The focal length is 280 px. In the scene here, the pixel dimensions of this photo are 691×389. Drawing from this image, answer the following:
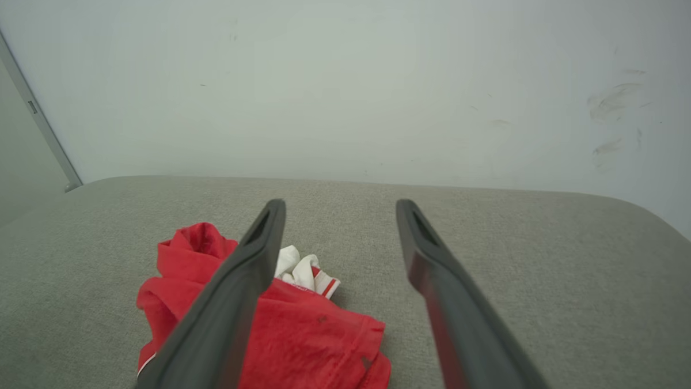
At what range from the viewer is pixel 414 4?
0.490 metres

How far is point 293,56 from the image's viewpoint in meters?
0.572

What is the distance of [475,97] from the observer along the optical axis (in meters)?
0.544

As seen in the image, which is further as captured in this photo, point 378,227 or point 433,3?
point 433,3

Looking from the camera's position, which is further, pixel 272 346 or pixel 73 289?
pixel 73 289

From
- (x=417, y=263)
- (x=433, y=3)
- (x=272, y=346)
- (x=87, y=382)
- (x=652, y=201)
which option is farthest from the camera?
(x=652, y=201)

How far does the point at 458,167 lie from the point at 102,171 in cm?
104.9

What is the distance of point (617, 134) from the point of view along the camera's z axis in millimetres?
522

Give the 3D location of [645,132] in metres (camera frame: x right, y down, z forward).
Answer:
(0.567, -0.116, 0.510)

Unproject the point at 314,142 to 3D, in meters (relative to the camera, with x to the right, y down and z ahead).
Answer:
(-0.073, -0.123, 0.657)

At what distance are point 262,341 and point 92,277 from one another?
292 mm

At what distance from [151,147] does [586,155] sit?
3.446 ft

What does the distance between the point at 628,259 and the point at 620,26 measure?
15.70 inches

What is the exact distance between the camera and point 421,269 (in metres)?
0.082

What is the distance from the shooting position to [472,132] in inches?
22.71

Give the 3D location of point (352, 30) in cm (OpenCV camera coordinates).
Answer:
(1.3, -31.5, 52.9)

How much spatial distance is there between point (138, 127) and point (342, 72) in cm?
58.9

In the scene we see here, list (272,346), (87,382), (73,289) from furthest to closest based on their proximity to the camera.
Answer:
1. (73,289)
2. (87,382)
3. (272,346)

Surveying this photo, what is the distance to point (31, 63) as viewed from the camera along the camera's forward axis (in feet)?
2.307

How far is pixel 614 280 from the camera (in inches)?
11.36

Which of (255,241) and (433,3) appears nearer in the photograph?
(255,241)

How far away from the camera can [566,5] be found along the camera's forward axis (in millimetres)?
446

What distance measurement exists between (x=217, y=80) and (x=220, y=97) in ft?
0.123
